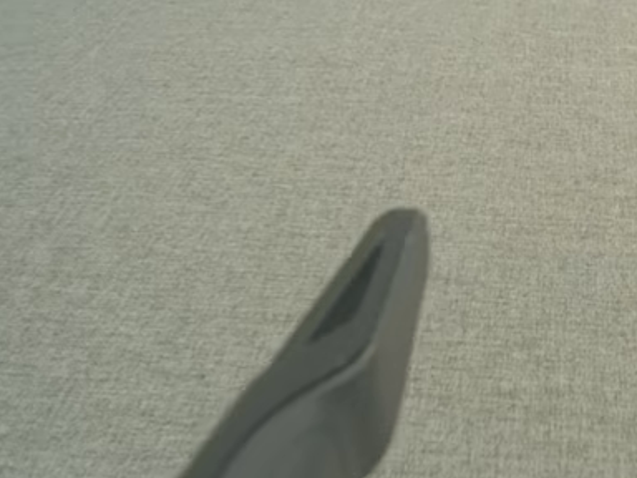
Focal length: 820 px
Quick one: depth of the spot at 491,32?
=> ~0.344 m.
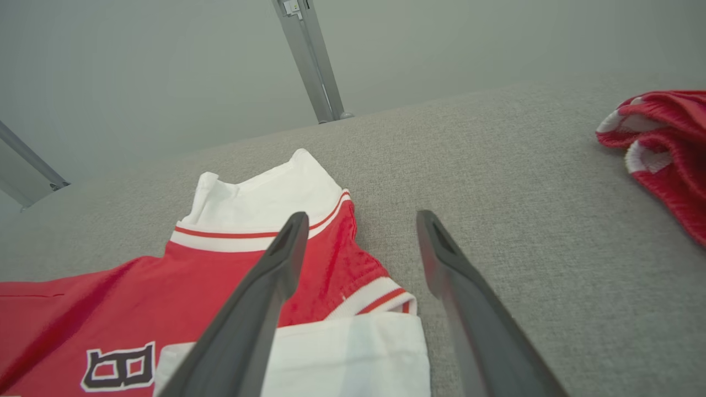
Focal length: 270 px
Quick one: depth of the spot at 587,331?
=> ~0.123 m.
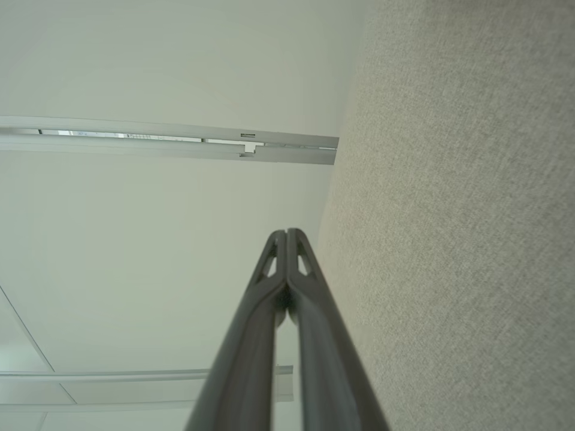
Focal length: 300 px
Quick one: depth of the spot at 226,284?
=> ~0.937 m.
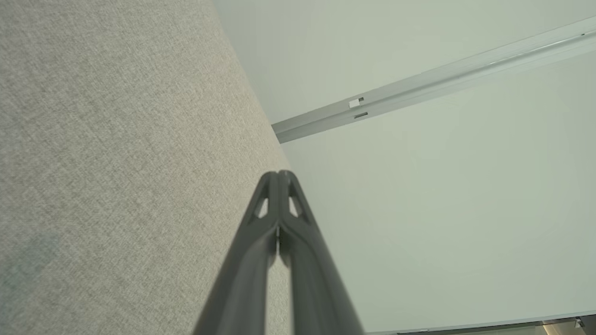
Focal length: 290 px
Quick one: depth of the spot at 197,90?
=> ~0.259 m.
